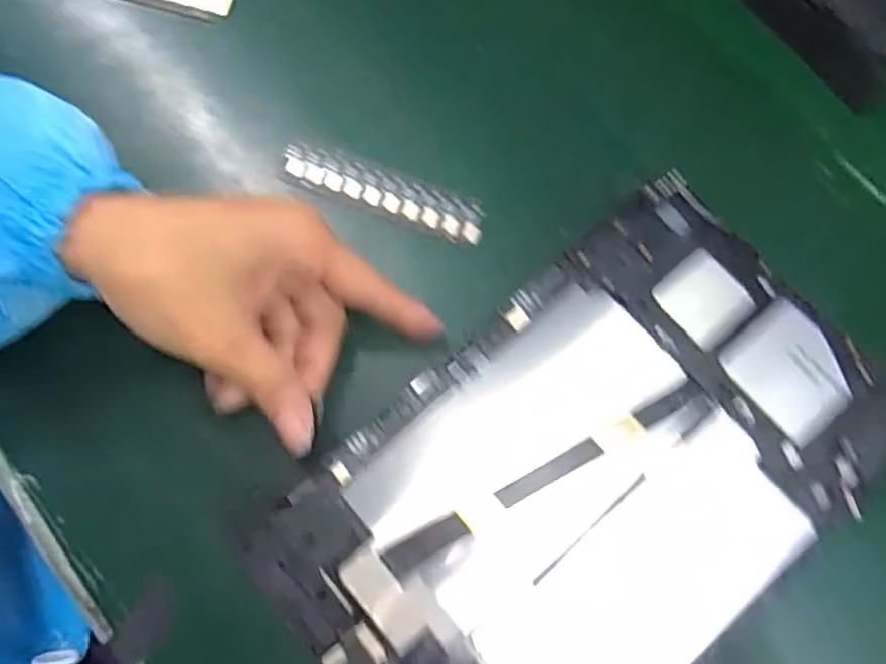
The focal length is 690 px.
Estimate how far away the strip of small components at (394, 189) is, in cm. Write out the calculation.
Endpoints: (281, 156), (482, 229)
Physical size ≈ 10.2 cm
Size in the image = √((482 - 281)² + (229 - 156)²) = 214 px
Depth = focal length · physical size / size in the image = 690 · 10.2 / 214 = 32.9 cm
